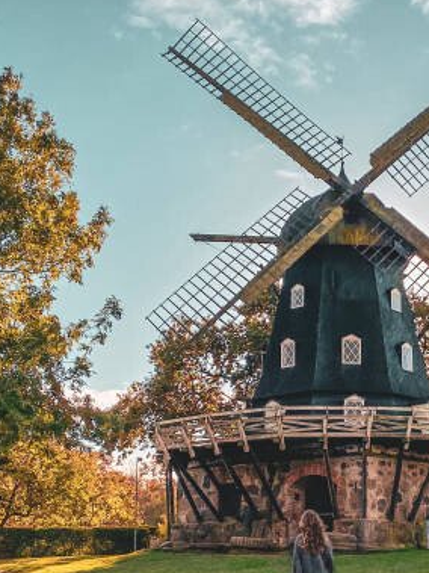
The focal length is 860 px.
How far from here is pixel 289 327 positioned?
3116 cm

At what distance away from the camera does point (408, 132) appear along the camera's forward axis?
105 ft

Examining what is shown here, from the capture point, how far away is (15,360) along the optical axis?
20.9 m

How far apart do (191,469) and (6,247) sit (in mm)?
12375

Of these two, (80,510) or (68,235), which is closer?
(68,235)

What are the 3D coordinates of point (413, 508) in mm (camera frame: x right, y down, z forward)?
(6332, 7078, 27352)

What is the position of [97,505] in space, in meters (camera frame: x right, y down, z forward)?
(-6.99, 13.10, 51.97)

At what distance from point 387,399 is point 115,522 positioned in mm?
33898

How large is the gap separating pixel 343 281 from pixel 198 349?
1094cm

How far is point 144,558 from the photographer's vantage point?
28917mm

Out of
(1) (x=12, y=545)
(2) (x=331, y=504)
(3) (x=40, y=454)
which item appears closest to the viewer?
(3) (x=40, y=454)

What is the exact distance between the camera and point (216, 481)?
30192mm

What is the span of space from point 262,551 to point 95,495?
26.0 metres

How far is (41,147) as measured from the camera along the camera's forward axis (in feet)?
77.4

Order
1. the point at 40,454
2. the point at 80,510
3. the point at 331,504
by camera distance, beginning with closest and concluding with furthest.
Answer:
the point at 40,454 → the point at 331,504 → the point at 80,510

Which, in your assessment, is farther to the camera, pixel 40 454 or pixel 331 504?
pixel 331 504

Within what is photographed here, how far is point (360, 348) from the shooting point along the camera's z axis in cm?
2964

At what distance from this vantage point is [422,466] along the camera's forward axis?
28427 mm

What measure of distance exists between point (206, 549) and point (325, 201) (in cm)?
1299

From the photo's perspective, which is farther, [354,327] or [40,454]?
[354,327]

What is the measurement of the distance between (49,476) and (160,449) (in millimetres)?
13566

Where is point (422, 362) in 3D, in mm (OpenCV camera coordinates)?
(7639, 2778, 31541)

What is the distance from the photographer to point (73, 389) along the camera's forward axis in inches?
901
